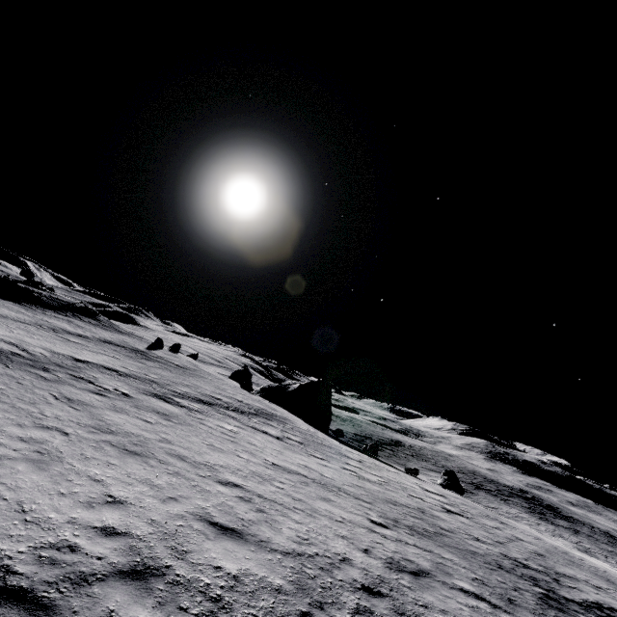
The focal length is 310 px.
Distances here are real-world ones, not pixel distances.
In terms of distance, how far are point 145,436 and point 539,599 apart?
14.5 metres

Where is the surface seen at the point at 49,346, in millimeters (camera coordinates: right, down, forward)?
(-17109, 2517, 20391)

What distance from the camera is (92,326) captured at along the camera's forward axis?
1544 inches

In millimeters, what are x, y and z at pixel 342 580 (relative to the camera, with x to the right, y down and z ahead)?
(793, 6307, 7145)

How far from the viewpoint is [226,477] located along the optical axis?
34.1ft

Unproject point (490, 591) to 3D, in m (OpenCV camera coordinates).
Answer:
(5.57, 8.67, 9.45)

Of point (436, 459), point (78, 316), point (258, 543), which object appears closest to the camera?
point (258, 543)

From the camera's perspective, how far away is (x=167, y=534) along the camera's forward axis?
21.0 ft

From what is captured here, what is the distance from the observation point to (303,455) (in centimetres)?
1730

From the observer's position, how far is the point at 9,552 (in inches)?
182

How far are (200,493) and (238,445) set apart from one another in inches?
236

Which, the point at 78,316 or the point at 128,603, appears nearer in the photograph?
the point at 128,603

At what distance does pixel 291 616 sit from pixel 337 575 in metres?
2.21

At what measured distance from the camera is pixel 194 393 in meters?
23.2

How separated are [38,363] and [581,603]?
24974 millimetres

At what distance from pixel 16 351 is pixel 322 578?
724 inches

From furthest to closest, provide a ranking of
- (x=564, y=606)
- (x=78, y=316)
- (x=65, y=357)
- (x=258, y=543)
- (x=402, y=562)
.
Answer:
(x=78, y=316) > (x=65, y=357) > (x=564, y=606) > (x=402, y=562) > (x=258, y=543)

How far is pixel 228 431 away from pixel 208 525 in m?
9.48

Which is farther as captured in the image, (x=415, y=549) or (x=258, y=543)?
(x=415, y=549)

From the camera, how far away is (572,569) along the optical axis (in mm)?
14766

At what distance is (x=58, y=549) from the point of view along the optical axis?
5004mm

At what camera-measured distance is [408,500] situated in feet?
52.6
